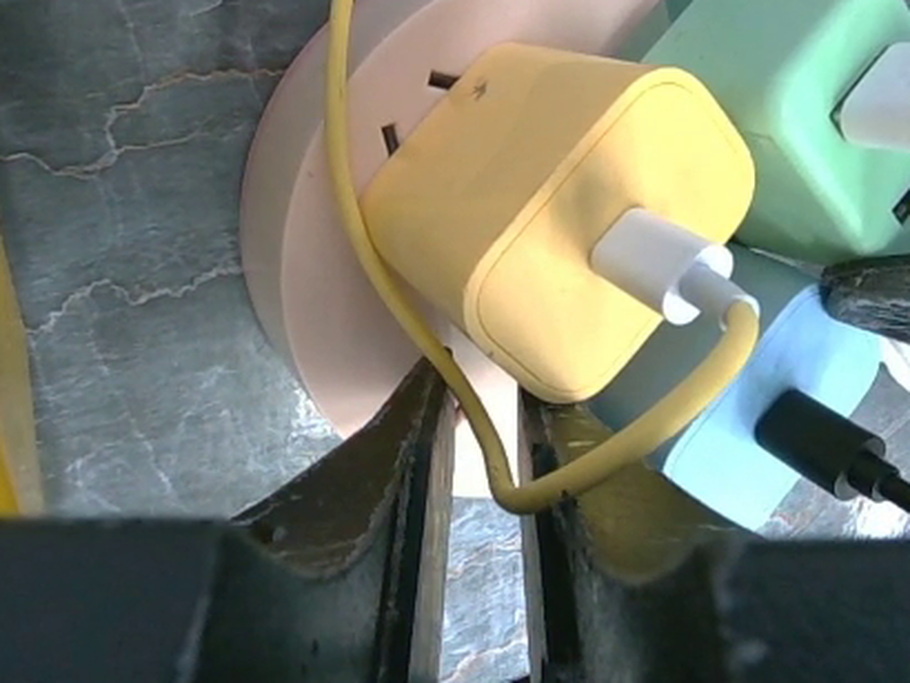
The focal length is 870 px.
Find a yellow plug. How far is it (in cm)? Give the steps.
Location: (547, 143)
Endpoints: (455, 320), (675, 70)
Span in pixels = √((675 − 455)² + (320 − 70)²) = 333 px
True span ≈ 4.0 cm
Distance = focal length × true span ÷ span in pixels = 870 × 4.0 ÷ 333 = 10.5 cm
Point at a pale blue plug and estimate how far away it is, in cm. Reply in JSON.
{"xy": [813, 353], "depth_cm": 13.1}
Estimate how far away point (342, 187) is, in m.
0.13
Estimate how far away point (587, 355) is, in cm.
11.0
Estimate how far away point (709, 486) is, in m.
0.13
